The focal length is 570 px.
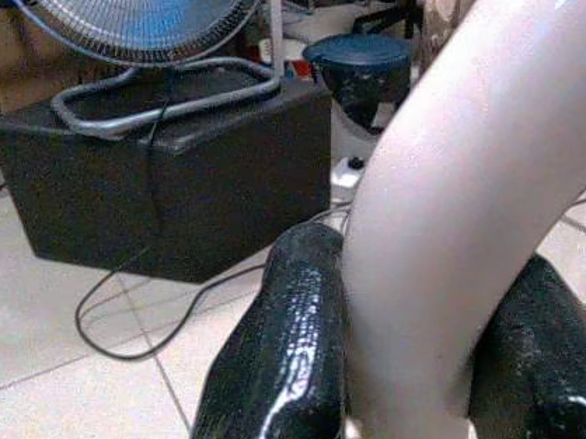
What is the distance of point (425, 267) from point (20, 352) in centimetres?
99.7

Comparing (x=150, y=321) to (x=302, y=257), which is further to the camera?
(x=150, y=321)

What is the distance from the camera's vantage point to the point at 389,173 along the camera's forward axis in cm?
6.4

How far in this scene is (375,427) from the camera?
0.275ft

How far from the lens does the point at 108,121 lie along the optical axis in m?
0.913

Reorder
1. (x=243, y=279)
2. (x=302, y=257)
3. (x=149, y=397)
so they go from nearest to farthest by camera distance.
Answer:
1. (x=302, y=257)
2. (x=149, y=397)
3. (x=243, y=279)

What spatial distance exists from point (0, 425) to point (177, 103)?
0.539m

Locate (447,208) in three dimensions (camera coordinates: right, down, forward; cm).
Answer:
(1.7, -0.1, 6.1)

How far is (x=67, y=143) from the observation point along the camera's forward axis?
93.8 cm

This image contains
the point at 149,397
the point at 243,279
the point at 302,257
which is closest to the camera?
the point at 302,257

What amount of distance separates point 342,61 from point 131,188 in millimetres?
528

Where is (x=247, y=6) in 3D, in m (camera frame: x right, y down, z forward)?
(-0.073, -0.351, 0.936)

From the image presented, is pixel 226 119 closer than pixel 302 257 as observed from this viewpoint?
No

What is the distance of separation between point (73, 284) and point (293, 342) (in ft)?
3.516

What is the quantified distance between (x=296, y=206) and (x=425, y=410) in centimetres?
106.2

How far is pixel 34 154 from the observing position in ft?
3.188

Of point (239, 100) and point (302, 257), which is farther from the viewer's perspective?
point (239, 100)

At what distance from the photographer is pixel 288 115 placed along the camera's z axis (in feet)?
3.352

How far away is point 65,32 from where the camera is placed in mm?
870

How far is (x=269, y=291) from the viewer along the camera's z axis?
0.227ft

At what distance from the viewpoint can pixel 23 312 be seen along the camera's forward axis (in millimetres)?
1005

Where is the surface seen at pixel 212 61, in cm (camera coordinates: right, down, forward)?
(-15.5, -31.2, 112.7)
